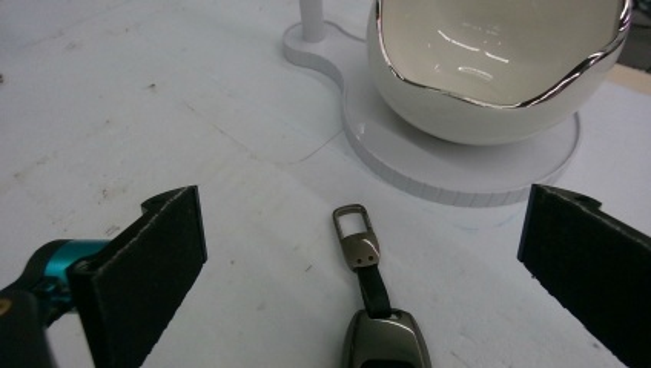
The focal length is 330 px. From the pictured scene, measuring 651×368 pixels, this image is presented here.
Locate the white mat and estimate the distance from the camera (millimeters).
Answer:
(191, 100), 279 millimeters

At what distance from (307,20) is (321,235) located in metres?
0.196

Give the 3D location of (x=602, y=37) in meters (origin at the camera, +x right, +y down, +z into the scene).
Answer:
(0.146, -0.077, 0.174)

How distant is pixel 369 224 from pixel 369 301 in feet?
0.159

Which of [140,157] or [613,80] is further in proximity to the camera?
[613,80]

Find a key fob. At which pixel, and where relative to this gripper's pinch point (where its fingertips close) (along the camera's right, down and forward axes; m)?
(380, 328), offset (0.017, 0.061, 0.041)

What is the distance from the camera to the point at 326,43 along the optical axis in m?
0.298

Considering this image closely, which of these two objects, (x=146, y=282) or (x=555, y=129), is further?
(x=555, y=129)

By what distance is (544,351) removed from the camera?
0.161 meters

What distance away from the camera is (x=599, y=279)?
0.224 ft

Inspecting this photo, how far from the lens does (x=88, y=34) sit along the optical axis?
353 millimetres

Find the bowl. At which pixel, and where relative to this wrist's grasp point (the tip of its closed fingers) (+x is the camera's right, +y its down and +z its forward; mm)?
(493, 85), offset (115, -79, 131)

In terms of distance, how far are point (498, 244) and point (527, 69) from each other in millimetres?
123

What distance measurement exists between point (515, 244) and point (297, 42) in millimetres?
240

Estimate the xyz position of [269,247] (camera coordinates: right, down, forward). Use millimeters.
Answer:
(-33, 38, 199)

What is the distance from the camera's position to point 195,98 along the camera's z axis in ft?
0.917

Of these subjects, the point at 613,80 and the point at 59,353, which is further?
the point at 613,80

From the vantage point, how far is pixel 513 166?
0.212 metres

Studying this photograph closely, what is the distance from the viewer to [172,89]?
11.36 inches

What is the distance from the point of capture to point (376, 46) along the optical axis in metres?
0.188
